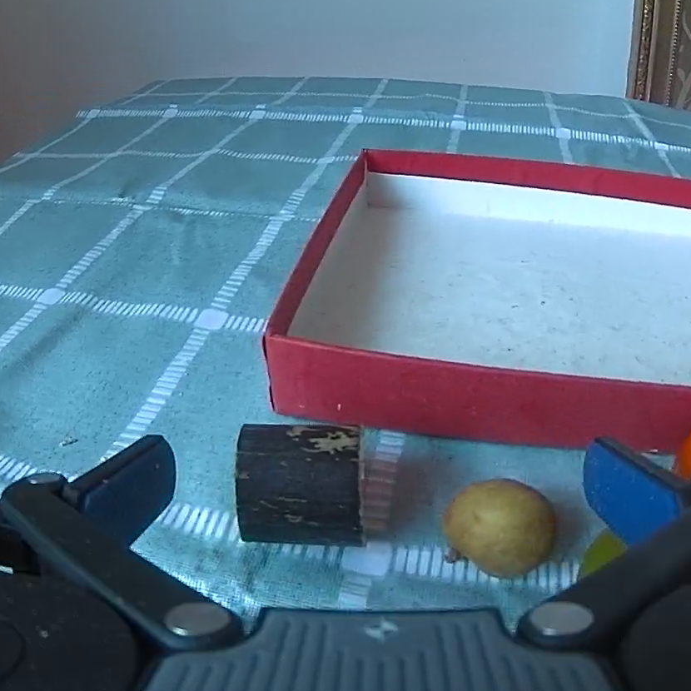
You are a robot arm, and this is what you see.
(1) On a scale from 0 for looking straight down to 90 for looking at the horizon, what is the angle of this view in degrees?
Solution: about 54 degrees
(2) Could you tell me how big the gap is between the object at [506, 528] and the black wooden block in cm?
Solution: about 2.1 centimetres
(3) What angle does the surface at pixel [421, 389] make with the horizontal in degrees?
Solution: about 83 degrees
